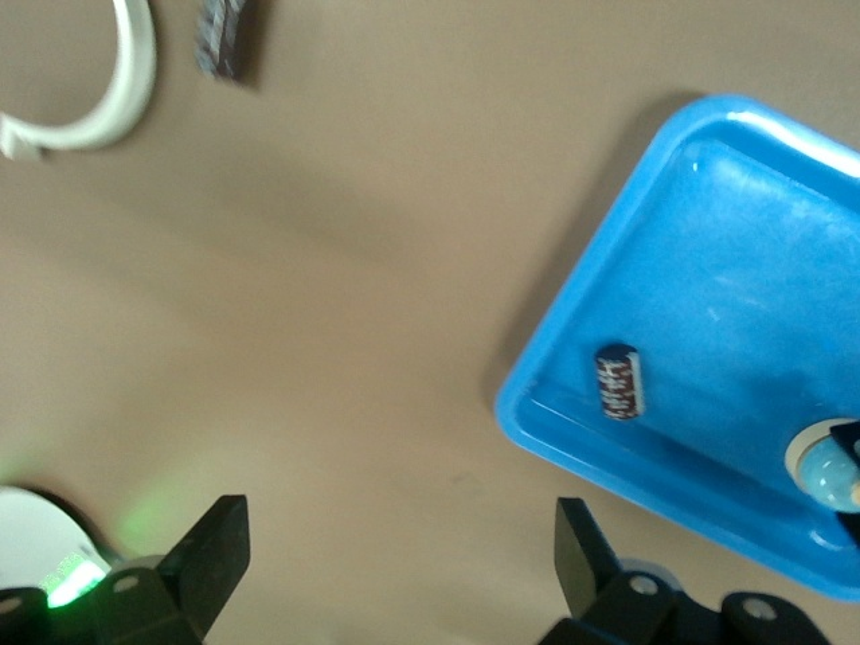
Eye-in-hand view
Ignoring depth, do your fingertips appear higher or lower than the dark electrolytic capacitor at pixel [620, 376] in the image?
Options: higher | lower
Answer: lower
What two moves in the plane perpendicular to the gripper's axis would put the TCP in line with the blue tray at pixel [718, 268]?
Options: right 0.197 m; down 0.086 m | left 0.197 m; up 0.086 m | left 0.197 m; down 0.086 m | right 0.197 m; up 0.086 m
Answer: right 0.197 m; up 0.086 m
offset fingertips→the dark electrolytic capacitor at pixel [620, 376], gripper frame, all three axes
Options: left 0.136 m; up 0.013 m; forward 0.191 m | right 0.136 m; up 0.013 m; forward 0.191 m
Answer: right 0.136 m; up 0.013 m; forward 0.191 m
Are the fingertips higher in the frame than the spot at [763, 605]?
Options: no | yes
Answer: yes
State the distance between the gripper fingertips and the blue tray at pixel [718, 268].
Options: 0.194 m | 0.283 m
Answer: 0.283 m
